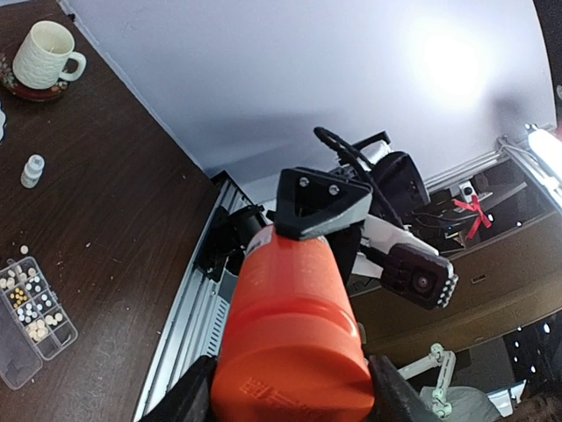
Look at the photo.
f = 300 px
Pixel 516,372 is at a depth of 274.5 cm.
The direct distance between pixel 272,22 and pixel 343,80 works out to 20.5 cm.
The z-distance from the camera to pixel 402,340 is 251.9 cm.
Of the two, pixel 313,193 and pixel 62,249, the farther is pixel 62,249.
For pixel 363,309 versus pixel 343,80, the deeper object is pixel 363,309.
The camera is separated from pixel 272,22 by 53.8 cm.
